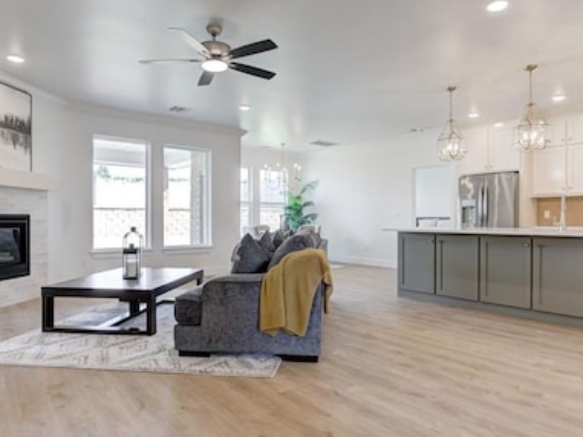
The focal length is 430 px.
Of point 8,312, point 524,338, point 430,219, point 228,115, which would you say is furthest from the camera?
point 430,219

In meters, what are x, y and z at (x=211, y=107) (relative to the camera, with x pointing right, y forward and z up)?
(-1.19, 6.43, 1.66)

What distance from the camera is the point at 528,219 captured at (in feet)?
22.4

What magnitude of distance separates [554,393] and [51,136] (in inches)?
248

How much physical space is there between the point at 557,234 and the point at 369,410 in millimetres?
3124

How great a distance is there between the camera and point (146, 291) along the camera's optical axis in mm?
3664

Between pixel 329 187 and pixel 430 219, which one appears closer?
pixel 430 219

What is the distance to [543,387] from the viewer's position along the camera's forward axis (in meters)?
2.75

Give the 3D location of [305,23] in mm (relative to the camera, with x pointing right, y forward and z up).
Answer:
(117, 3597, 1629)

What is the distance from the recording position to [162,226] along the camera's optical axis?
710cm

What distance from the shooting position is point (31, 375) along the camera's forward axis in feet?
9.59

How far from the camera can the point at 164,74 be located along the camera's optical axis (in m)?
4.90

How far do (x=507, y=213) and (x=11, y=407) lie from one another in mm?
6795

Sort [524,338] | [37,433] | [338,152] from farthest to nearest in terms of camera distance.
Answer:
[338,152] → [524,338] → [37,433]

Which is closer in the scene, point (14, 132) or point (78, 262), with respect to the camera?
point (14, 132)

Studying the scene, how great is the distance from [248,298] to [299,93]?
3.35m

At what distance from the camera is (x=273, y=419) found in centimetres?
231

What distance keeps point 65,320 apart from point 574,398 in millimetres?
4372

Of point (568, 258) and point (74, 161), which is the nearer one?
point (568, 258)

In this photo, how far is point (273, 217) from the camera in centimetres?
1057

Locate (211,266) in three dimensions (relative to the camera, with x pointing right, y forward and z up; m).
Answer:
(-1.44, 7.77, -0.87)

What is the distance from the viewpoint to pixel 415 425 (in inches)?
88.1

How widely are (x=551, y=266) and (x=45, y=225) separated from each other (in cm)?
611
